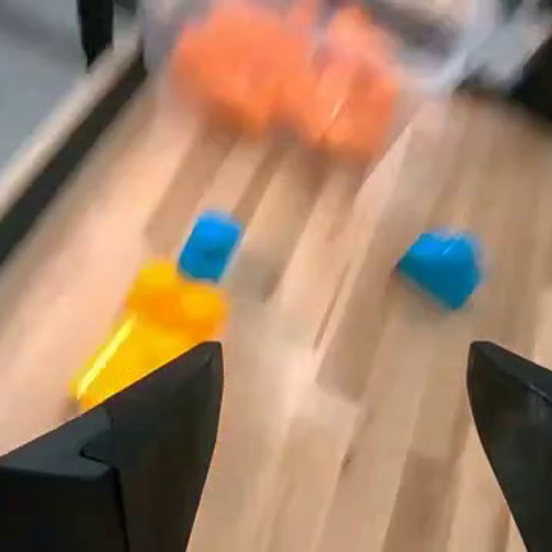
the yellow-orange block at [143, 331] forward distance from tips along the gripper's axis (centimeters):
18
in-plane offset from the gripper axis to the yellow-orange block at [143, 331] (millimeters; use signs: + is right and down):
[-112, 81]
